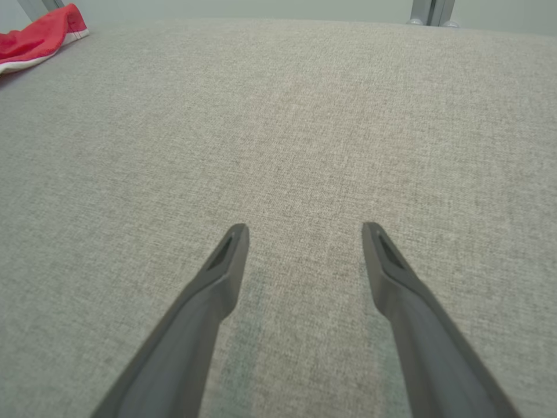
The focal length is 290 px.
From where the picture was taken, point (x=50, y=320) is about thirteen centimetres away.
Point (x=344, y=56) is more remote from the camera than point (x=269, y=104) by three centimetres.
As for point (x=503, y=122) and point (x=523, y=354), the farther away is point (x=503, y=122).
From the lens, point (x=350, y=220) is about thirteen centimetres away.
Point (x=153, y=255) sits fourteen centimetres from the camera.
